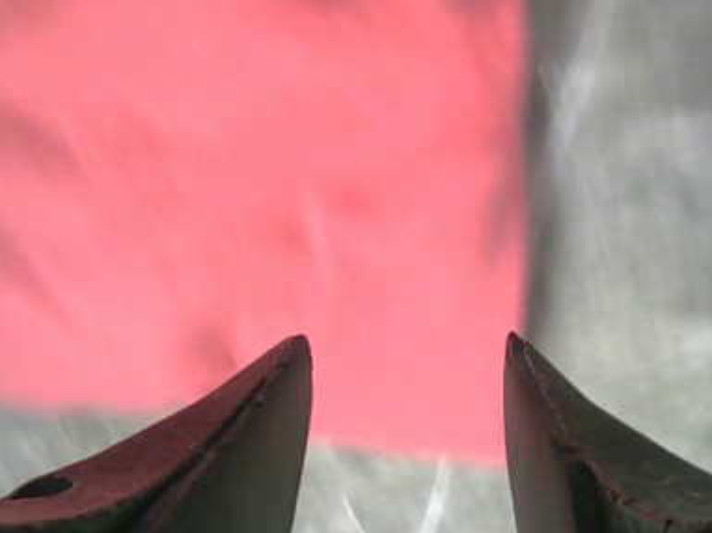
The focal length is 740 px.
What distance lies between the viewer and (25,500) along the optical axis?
74mm

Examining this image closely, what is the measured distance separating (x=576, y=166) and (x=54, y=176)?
160 millimetres

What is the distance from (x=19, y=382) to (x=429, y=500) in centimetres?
17.2

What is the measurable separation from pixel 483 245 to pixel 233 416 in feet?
0.388

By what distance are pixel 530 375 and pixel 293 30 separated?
114 millimetres

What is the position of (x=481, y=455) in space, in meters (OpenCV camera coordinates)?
(0.044, 0.066, 0.254)

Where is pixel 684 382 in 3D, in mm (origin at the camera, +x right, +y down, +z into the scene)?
(105, 37, 224)

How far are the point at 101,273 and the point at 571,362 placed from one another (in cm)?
15.9

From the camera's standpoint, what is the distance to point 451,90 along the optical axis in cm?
18.4

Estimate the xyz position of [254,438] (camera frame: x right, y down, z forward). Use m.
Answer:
(-0.014, 0.024, 0.104)

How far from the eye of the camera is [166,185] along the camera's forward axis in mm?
228

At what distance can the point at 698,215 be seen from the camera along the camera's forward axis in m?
0.190

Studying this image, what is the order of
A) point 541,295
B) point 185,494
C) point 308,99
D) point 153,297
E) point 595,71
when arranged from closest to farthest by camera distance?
point 185,494, point 595,71, point 308,99, point 541,295, point 153,297

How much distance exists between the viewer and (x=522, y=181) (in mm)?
198

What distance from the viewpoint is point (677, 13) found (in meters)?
0.163

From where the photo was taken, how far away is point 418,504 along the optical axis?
308mm

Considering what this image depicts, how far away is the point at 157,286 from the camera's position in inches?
9.88

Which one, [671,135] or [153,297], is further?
[153,297]

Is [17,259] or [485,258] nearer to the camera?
[485,258]

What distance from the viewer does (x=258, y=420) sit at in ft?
0.350

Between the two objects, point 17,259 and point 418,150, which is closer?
point 418,150

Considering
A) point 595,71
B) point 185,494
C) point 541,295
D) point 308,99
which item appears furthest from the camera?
point 541,295

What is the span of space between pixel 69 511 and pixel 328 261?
159 mm
